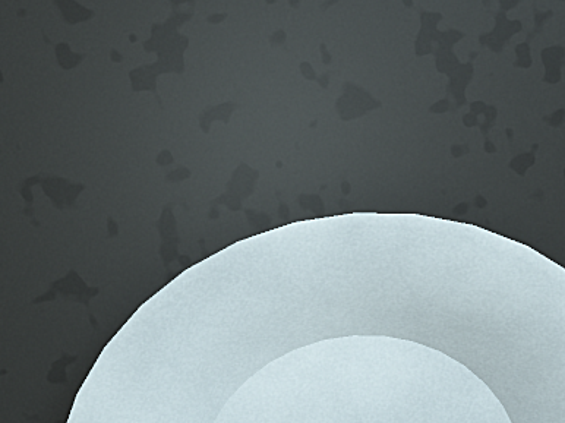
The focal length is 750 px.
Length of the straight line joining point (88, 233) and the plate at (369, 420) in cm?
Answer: 8.1
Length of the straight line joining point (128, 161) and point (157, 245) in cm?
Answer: 2.1
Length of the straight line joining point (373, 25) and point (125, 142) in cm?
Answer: 6.1
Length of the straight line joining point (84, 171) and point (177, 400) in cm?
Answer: 5.7
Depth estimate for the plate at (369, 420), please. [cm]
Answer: 18.2
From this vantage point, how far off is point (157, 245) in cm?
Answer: 17.6
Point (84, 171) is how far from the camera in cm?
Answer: 17.2
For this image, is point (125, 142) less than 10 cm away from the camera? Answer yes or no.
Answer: No.
